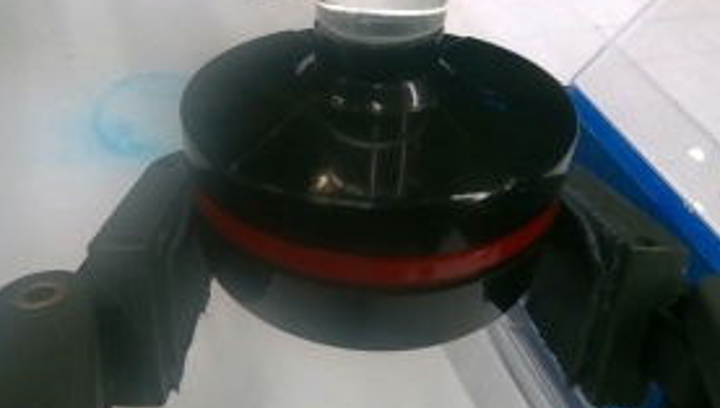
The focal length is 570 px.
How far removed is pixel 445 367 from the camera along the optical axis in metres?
0.162

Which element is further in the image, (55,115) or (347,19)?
(55,115)

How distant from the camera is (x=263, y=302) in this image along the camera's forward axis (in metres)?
0.083

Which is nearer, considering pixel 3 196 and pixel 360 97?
pixel 360 97

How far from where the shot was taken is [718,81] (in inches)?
12.07

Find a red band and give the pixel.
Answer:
[380, 271]

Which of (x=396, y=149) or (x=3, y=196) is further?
(x=3, y=196)

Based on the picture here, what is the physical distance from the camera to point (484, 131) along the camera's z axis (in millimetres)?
78

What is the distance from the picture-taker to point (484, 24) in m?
0.285

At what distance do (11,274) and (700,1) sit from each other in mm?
251

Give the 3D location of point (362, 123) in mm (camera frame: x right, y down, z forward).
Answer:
(0, -11, 77)

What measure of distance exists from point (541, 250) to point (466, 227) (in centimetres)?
2.2

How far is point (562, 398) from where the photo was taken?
16.2 cm

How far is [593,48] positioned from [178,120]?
0.218 metres

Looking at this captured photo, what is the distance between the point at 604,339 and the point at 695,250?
0.455ft

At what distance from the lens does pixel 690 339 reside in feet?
0.233

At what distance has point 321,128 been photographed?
7.6 centimetres

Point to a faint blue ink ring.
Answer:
[133,118]

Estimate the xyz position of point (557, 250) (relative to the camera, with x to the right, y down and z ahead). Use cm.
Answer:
(3.0, 0.7, 9.1)
